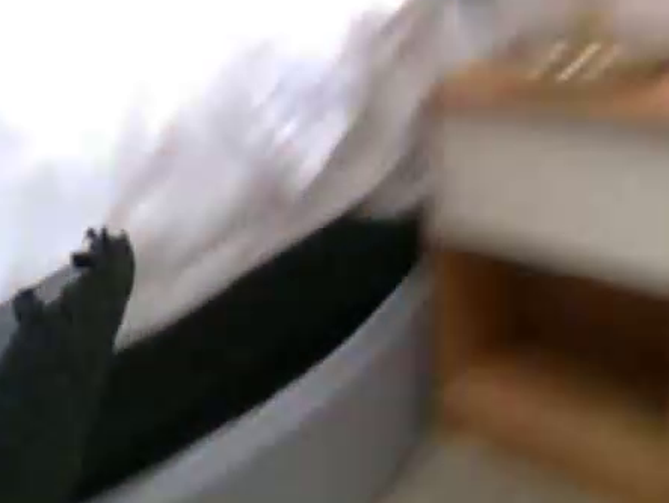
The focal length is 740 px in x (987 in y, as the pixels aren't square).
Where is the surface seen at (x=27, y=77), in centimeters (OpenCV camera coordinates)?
(-28.1, -12.0, 69.0)

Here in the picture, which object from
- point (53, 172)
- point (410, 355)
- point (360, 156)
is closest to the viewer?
point (53, 172)

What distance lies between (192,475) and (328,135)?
32.2 cm

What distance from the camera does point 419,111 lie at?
1.09 m

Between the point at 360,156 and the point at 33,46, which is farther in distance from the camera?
the point at 360,156

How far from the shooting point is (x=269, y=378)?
917 mm

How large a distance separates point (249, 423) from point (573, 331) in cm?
62.7

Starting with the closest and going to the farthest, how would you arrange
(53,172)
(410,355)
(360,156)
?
(53,172), (360,156), (410,355)

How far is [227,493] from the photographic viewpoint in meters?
0.83

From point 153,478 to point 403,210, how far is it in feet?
1.59

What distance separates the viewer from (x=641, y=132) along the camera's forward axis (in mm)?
828

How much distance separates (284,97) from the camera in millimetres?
825

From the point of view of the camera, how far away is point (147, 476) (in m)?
0.80

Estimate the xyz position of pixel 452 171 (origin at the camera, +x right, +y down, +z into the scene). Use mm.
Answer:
(168, -84, 1023)

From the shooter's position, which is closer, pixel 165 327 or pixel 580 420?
pixel 165 327

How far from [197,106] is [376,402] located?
1.348ft

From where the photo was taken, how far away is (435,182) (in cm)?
104.7

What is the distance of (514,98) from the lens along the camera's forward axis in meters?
0.93

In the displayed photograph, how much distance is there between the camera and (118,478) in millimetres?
791

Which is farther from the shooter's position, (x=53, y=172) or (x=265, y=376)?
(x=265, y=376)

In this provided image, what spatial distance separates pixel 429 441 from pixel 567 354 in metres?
0.25

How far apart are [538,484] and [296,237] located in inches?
17.70

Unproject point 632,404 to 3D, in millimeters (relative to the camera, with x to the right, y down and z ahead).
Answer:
(439, 169, 1049)
